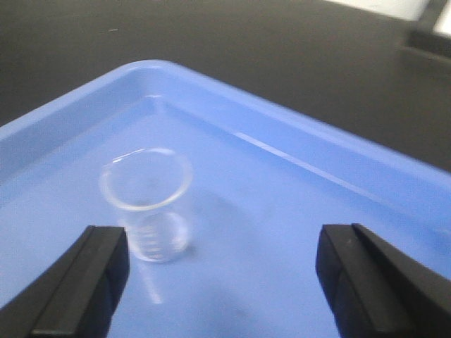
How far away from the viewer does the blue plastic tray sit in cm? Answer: 26.8 centimetres.
